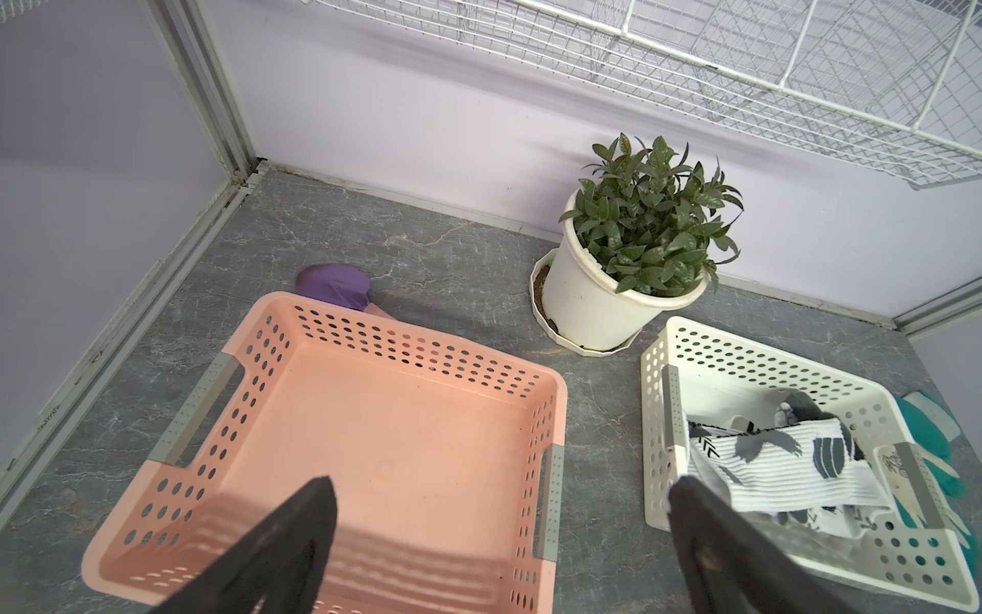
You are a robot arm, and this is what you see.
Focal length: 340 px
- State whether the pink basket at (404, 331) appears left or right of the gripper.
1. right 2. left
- 2
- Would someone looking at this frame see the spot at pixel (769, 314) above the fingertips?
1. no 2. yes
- 2
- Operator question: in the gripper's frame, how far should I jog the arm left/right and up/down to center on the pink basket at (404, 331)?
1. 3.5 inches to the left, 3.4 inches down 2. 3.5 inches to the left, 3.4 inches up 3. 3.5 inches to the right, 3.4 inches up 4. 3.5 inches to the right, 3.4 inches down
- 1
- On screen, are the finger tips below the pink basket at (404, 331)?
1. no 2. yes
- 2
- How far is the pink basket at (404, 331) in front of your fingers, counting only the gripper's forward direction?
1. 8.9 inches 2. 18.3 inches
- 1
